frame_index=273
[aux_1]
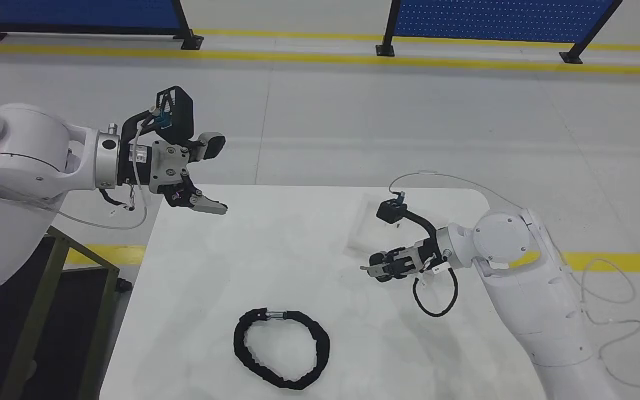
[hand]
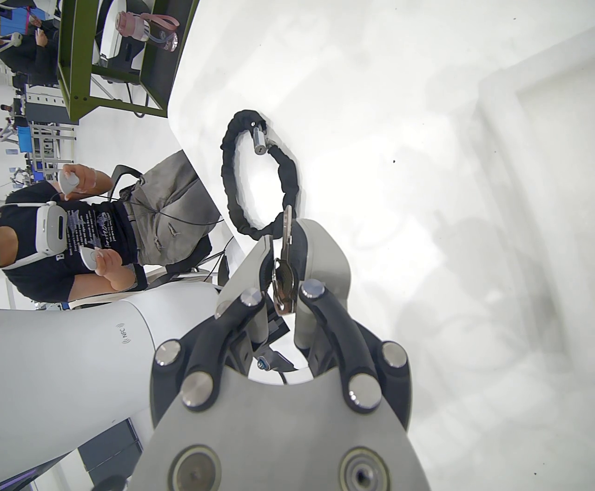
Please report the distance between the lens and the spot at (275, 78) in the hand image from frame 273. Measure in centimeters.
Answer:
About 33.9 centimetres from the camera.
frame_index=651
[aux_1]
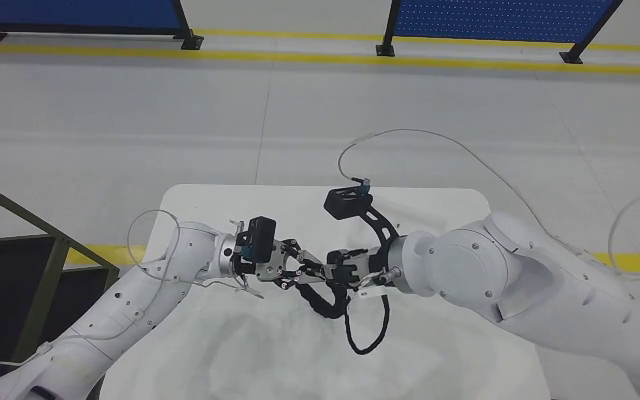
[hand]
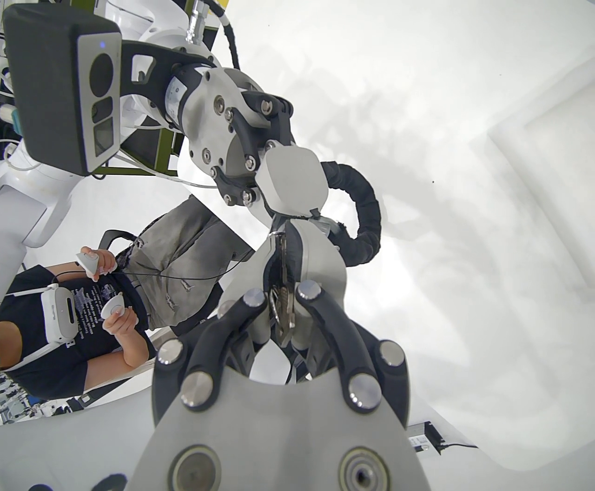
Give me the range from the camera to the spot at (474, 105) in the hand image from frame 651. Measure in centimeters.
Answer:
Roughly 28.0 centimetres.
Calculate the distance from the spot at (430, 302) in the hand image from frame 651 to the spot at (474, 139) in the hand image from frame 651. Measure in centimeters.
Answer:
About 25.6 centimetres.
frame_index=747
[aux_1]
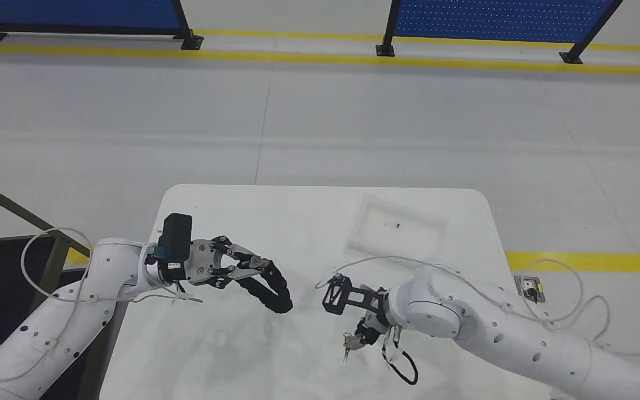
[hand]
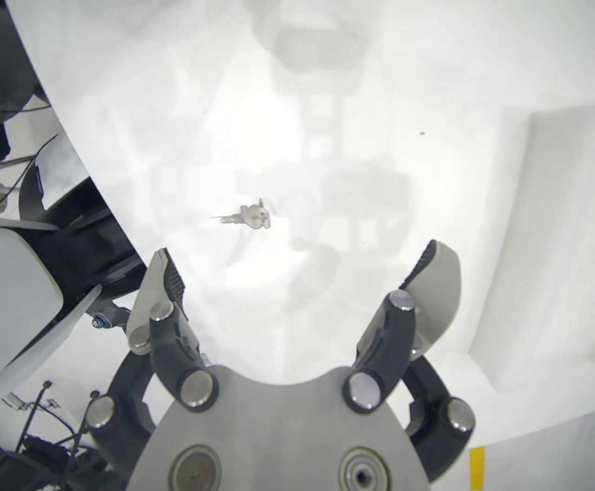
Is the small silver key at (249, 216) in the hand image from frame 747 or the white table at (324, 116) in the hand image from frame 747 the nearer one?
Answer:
The nearer one is the white table.
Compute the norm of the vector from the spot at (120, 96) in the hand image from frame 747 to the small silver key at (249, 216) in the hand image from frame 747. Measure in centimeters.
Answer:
Estimated: 16.0 centimetres.
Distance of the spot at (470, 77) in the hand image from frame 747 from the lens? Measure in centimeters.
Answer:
The camera is 15.4 centimetres from the spot at (470, 77) in the hand image from frame 747.
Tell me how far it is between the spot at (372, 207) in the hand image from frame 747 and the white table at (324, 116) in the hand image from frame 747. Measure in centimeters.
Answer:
The distance is about 8.8 centimetres.
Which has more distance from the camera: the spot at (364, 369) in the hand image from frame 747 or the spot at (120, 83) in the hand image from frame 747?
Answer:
The spot at (120, 83) in the hand image from frame 747 is further.
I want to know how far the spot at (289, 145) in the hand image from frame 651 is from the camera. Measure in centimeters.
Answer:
The spot at (289, 145) in the hand image from frame 651 sits about 14.3 centimetres away.
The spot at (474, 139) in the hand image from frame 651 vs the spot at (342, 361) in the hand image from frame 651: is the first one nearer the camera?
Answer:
No.
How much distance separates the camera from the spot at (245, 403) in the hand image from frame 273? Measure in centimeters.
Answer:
About 5.7 centimetres.
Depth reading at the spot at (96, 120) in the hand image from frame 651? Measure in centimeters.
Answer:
Roughly 10.3 centimetres.
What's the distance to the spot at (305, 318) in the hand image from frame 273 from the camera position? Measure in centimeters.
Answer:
It's about 8.2 centimetres away.
